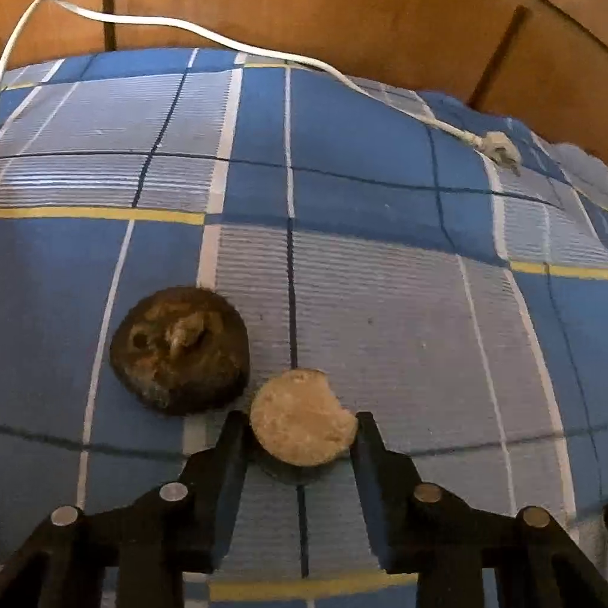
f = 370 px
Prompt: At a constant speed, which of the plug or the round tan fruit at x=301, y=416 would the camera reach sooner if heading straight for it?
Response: the round tan fruit

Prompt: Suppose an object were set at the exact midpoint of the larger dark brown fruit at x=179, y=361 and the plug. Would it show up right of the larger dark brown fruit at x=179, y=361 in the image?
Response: yes

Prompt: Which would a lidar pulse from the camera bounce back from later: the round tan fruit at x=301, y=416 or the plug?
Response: the plug

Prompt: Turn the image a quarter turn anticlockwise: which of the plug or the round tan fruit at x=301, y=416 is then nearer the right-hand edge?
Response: the round tan fruit

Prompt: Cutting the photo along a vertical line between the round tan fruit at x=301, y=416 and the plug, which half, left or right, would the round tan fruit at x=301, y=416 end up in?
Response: left

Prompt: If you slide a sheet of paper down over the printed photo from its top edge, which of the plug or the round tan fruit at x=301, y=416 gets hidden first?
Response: the plug

